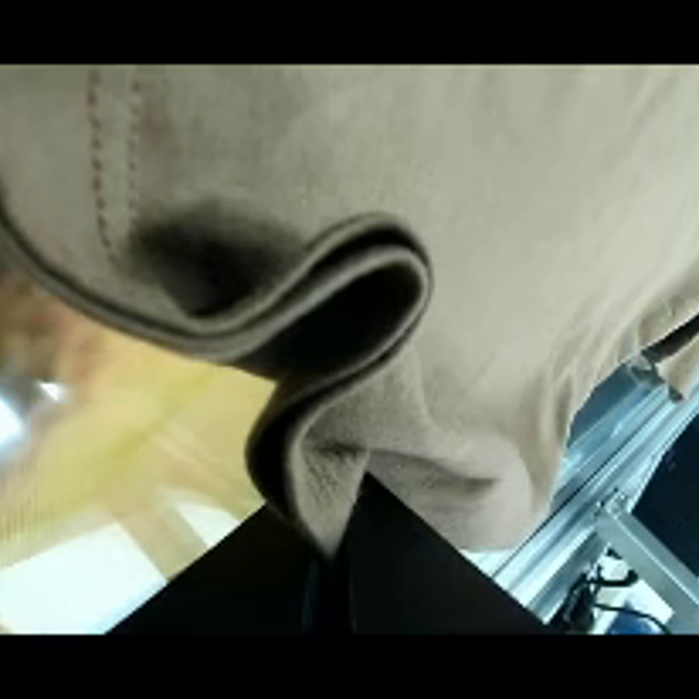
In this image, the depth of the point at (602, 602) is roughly 0.716 metres.
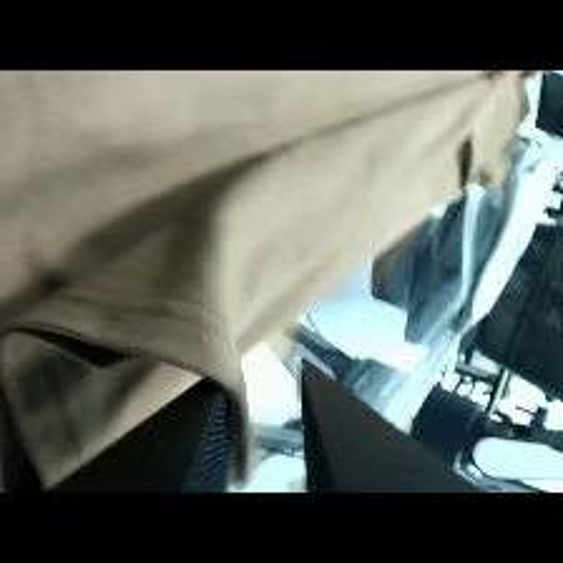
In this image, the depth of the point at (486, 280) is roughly 1.001 metres.
